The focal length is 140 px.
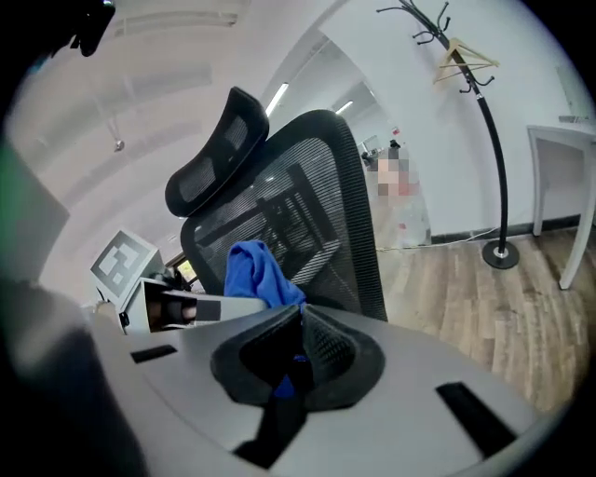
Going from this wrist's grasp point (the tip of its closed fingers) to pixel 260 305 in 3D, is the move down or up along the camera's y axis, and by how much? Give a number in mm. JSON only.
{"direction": "down", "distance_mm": 23}

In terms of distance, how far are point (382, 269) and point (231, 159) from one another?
134.6 centimetres

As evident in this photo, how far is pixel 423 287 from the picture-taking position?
763 millimetres

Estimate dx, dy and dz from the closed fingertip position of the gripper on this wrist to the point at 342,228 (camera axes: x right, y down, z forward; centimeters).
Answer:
(6.9, -6.4, 10.2)

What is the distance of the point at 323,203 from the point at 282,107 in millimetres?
3788

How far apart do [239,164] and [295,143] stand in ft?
0.38

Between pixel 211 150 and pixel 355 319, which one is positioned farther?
pixel 211 150

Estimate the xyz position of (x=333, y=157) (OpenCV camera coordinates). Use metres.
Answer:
(0.048, -0.114, 0.187)

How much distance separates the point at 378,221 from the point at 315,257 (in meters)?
2.21

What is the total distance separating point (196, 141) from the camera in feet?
8.99

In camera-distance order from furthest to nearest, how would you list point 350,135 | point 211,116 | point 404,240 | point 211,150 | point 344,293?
1. point 211,116
2. point 404,240
3. point 211,150
4. point 344,293
5. point 350,135

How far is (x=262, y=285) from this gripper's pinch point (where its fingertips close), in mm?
67

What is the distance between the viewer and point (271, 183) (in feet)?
0.80

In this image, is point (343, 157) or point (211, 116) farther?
point (211, 116)

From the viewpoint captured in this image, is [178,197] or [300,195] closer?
[300,195]

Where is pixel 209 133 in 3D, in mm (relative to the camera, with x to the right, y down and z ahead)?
(-2144, -2385, 2502)

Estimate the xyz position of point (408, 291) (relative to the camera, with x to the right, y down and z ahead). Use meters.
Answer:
(0.758, 0.390, 0.819)

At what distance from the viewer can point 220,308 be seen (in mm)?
113

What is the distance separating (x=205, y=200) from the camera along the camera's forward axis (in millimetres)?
302

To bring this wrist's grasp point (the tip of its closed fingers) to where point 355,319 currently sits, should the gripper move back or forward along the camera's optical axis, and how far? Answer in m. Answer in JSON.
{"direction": "back", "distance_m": 0.032}

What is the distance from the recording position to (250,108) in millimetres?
168

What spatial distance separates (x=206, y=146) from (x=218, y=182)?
0.12m

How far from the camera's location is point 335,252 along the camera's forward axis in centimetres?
22.2

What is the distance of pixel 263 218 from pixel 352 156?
0.19m

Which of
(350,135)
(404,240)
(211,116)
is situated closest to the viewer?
(350,135)

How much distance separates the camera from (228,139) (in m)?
0.23

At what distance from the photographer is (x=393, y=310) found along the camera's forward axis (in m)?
0.77
